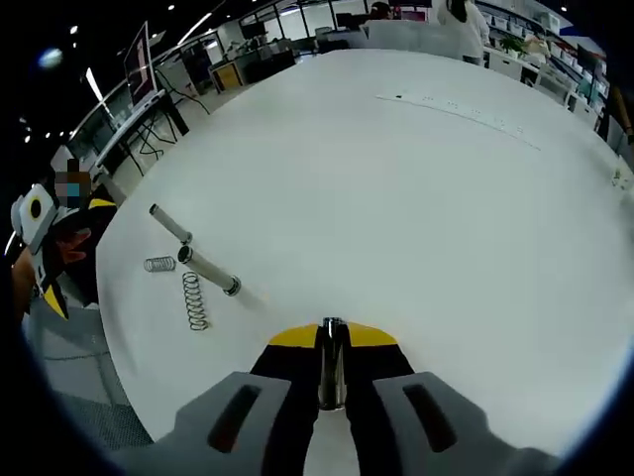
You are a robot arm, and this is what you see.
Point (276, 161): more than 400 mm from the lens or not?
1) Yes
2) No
2
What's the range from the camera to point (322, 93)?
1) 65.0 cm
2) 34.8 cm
2
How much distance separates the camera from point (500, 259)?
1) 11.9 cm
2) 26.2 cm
1
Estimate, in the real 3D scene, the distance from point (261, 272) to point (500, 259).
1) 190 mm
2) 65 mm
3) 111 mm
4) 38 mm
1
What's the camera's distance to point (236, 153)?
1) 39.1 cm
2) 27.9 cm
2
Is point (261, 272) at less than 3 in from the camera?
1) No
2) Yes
1
